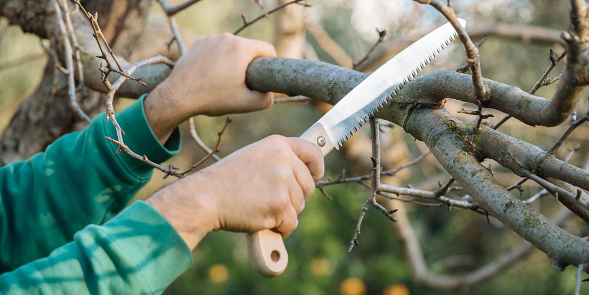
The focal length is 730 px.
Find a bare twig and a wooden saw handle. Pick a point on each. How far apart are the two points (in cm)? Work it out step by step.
Bare twig: pixel (372, 184), depth ~ 66.9 cm
Wooden saw handle: pixel (271, 239), depth ~ 63.2 cm
Difference across the image ~ 10.2 cm
Depth difference = 66.9 - 63.2 = 3.7 cm
Straight-line distance = sqrt(difference across the image**2 + depth difference**2) = sqrt(10.2**2 + 3.7**2) = 10.9 cm
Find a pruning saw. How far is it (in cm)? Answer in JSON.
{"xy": [350, 123], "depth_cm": 68.9}
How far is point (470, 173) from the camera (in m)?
0.59
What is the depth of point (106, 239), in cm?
59.4
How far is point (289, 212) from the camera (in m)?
0.63
